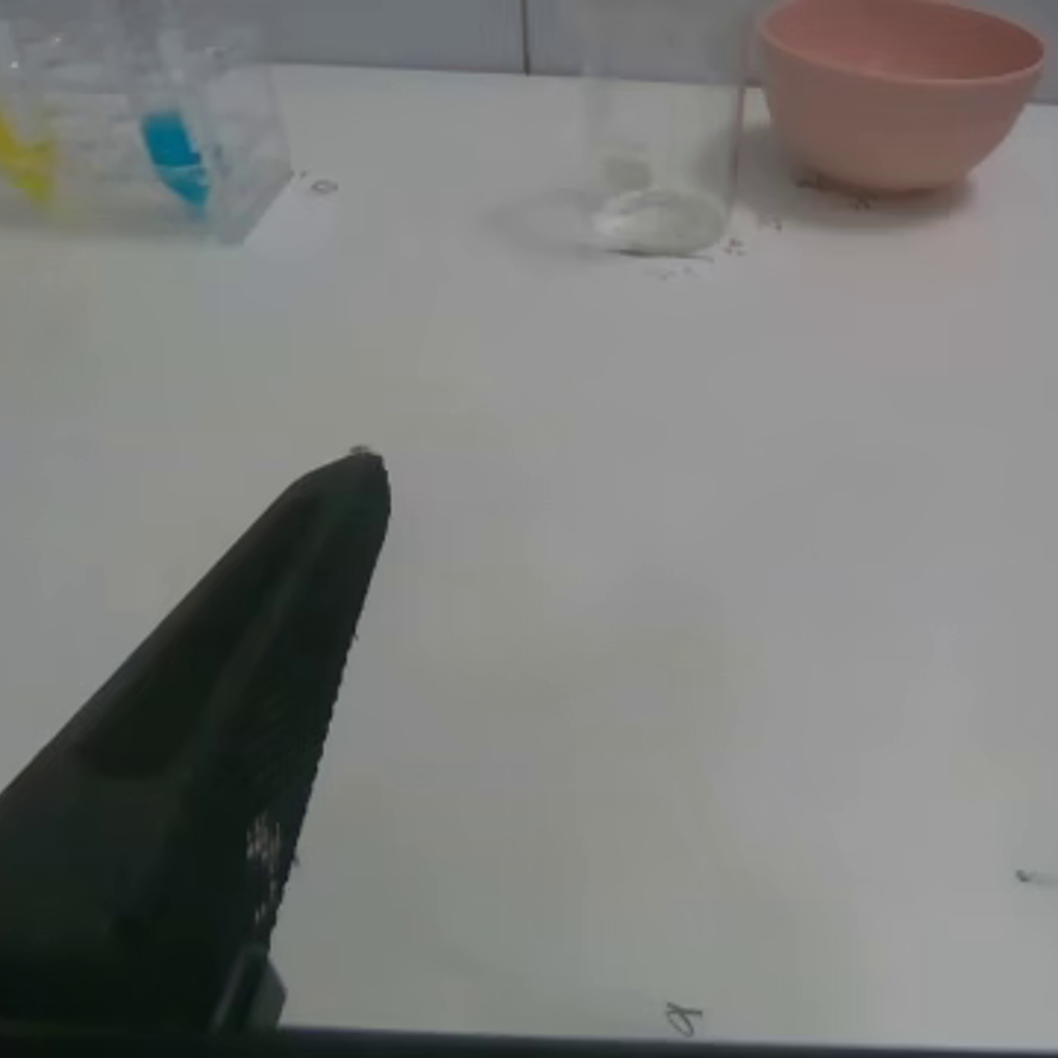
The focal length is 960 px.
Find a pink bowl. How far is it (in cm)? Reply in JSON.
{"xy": [918, 48], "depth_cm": 54.3}
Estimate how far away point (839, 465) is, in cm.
34.6
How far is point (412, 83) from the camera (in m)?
0.618
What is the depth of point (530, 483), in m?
0.333
